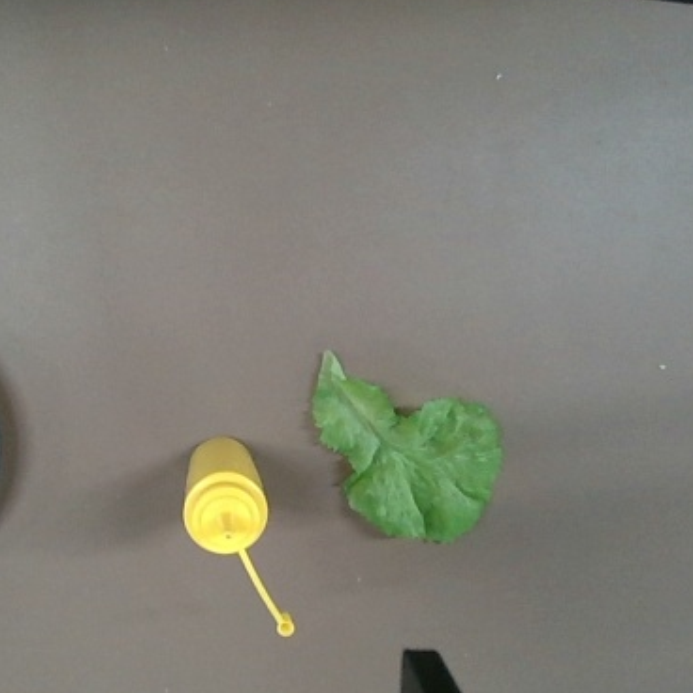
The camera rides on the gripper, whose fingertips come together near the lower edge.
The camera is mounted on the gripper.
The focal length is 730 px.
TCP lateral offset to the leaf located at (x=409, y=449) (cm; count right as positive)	14
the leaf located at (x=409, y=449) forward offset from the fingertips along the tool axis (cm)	38
